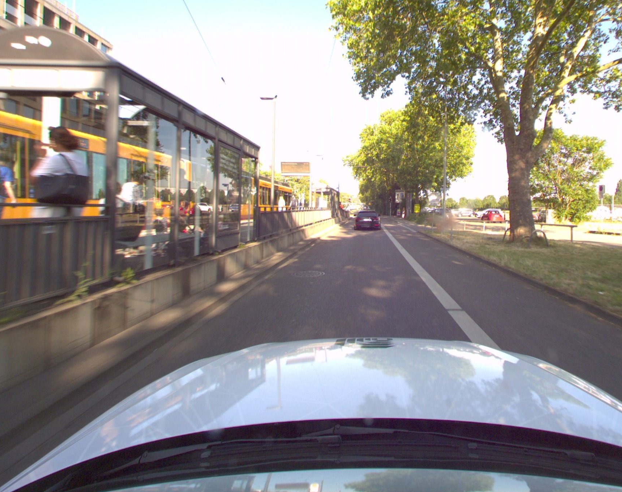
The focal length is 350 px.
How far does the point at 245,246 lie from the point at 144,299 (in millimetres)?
3780

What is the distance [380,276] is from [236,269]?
3.12m

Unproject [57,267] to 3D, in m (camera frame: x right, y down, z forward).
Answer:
(-2.35, 0.17, 3.75)

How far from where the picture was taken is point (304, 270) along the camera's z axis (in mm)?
8913

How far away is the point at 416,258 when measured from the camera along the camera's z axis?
1012 cm

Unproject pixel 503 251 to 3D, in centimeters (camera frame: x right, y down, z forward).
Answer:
(578, 17, 994)

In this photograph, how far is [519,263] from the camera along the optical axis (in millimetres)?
7926

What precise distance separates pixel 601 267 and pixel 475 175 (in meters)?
49.0

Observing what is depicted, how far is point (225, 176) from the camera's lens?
24.7ft

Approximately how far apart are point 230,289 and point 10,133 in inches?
240

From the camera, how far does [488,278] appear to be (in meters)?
6.98

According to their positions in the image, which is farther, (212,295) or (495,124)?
(495,124)

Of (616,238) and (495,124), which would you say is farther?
(495,124)

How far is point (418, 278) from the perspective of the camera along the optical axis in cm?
728

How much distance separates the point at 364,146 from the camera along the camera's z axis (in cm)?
5068

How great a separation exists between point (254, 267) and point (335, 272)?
1.91 m

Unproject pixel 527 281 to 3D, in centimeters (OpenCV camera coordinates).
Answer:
(434, 71, 663)

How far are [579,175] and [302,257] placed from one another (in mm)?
30953

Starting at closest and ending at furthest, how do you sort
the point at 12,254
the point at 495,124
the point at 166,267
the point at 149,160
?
the point at 12,254, the point at 149,160, the point at 166,267, the point at 495,124

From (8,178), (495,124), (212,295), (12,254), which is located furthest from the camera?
(495,124)

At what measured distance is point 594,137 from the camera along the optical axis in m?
28.3

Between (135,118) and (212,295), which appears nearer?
(212,295)

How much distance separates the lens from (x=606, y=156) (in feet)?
99.5
